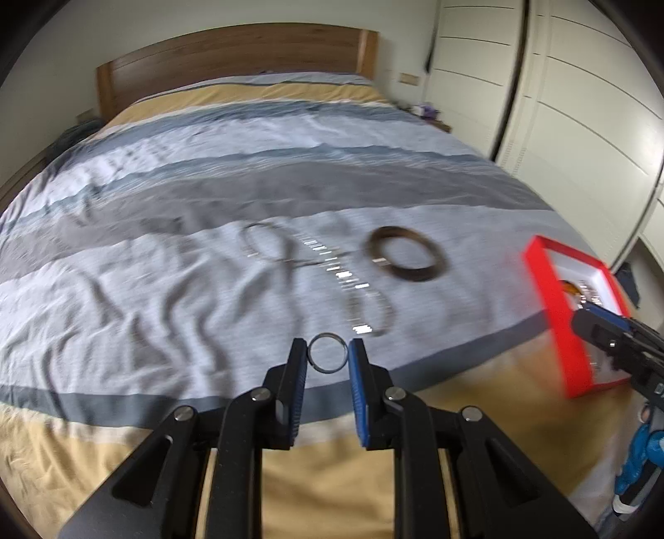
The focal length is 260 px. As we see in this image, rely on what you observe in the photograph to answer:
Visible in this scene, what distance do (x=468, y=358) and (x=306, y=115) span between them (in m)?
0.784

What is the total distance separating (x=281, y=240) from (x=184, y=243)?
101mm

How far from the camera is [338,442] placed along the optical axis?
0.425 feet

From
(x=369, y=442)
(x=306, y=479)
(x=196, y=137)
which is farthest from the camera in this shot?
(x=196, y=137)

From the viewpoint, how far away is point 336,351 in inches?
6.74

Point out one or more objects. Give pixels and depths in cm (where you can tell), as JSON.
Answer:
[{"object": "bedspread", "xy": [165, 270], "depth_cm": 20.2}, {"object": "silver chain necklace", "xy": [290, 253]}, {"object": "small silver ring", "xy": [327, 365]}, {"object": "red box", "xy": [560, 314]}, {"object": "dark brown bangle", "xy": [404, 253]}, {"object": "wooden headboard", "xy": [233, 57]}]

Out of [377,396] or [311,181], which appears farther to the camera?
[311,181]

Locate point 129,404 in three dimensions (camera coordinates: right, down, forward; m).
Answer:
(-0.133, 0.084, 0.116)

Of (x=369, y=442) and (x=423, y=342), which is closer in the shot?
(x=369, y=442)

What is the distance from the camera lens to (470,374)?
0.160 m

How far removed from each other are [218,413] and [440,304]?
189 millimetres

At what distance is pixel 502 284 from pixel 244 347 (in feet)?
0.834

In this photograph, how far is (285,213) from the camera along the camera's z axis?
0.272 metres

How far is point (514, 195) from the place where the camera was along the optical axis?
41.0cm

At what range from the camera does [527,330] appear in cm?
19.0

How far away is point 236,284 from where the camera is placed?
20.2 centimetres

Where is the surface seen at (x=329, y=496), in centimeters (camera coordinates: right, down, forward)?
(0.0, 12.3, 10.5)

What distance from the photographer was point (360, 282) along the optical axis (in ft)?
0.699
